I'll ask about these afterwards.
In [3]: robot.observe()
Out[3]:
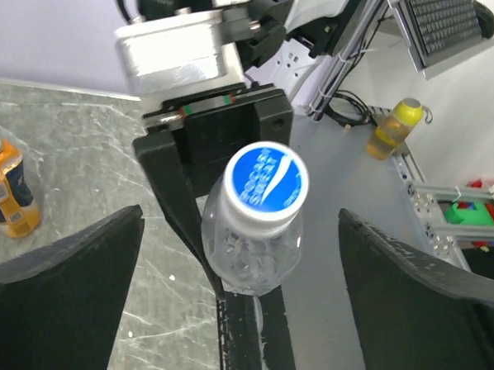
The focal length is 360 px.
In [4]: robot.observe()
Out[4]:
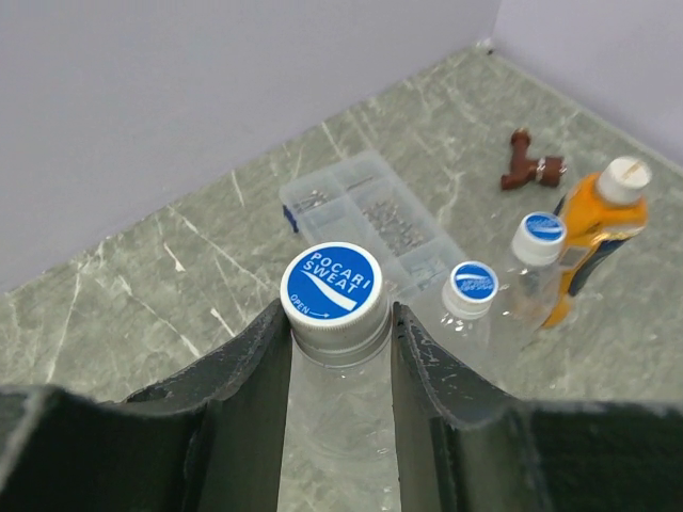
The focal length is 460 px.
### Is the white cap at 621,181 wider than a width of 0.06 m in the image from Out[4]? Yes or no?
No.

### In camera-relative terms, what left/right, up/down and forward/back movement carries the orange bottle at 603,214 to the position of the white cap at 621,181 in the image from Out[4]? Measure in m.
0.003 m to the right, then 0.021 m up, then 0.020 m back.

